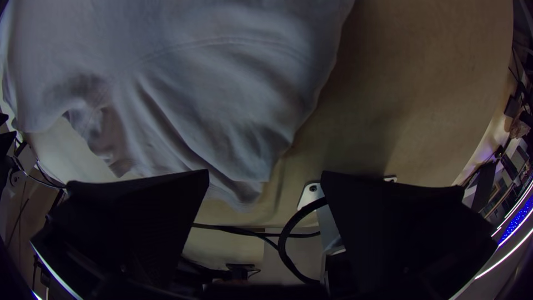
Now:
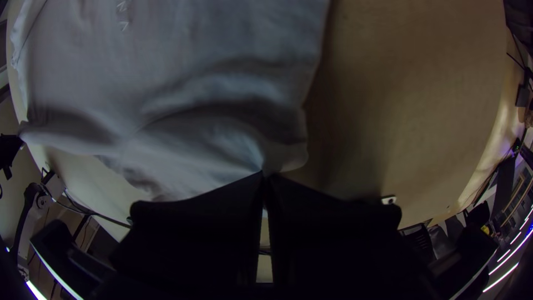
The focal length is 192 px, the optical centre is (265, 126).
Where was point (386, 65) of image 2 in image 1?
[414, 30]
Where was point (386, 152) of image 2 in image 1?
[399, 125]
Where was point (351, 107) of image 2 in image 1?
[375, 66]
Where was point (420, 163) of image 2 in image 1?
[425, 144]
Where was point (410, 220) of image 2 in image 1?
hidden
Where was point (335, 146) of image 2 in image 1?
[352, 109]
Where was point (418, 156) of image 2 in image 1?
[425, 136]
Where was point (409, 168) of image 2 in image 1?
[415, 147]
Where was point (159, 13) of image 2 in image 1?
out of view
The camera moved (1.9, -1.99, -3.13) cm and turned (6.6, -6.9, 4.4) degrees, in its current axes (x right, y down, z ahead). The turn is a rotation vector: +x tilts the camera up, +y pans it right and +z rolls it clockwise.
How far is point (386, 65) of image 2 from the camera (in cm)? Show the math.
Same point in image 1: (414, 30)
Lens distortion: too large to triangulate
Depth by eye ≈ 11.6 cm
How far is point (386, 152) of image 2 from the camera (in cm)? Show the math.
Same point in image 1: (399, 125)
Lens distortion: too large to triangulate
Depth by eye ≈ 15.3 cm
